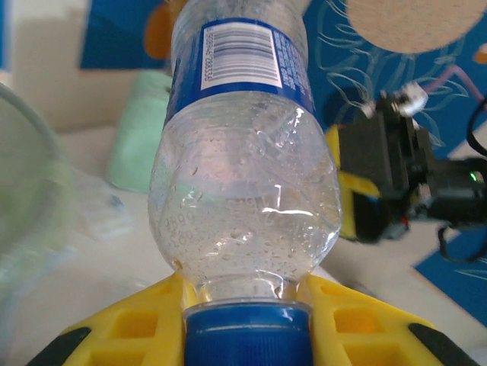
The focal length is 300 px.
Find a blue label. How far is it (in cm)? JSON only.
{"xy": [236, 53], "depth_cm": 10.1}
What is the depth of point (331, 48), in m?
0.62
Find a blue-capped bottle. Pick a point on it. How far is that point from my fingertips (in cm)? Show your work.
Where the fingertips would meet: at (248, 294), depth ~ 9.4 cm
Blue-capped bottle: at (246, 211), depth ~ 7.4 cm
Forward = object depth - fingertip depth = 7.4 - 9.4 = -2.0 cm
Right of the fingertips ~ -0.1 cm
Down from the fingertips ~ -2.8 cm
Total distance = sqrt(forward**2 + right**2 + down**2) = sqrt((-2.0)**2 + (-0.1)**2 + (-2.8)**2) = 3.4 cm
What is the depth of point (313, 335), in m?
0.06
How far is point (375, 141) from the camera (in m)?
0.21
